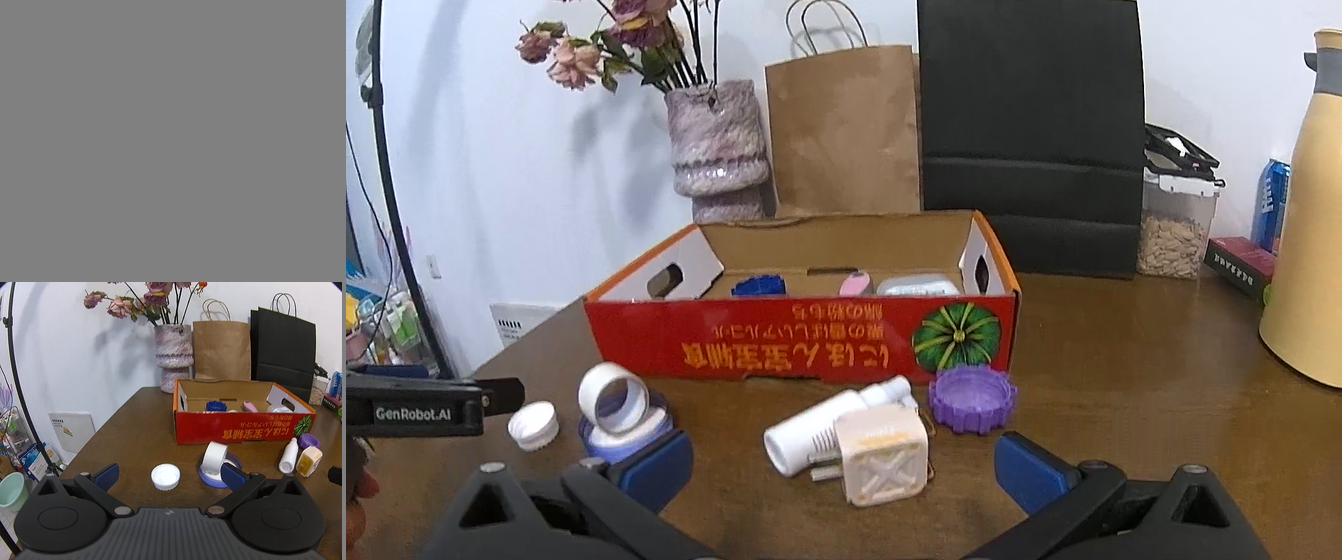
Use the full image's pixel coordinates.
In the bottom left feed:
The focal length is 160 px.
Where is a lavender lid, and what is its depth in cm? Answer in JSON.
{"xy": [204, 475], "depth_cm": 22.2}
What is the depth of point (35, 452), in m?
0.959
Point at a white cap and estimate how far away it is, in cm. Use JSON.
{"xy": [165, 477], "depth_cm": 21.8}
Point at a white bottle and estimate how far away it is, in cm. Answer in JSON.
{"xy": [289, 458], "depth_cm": 20.7}
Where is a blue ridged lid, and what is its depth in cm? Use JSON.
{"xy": [216, 405], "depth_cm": 40.3}
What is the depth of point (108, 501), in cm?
6.4
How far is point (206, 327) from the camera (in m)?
0.481
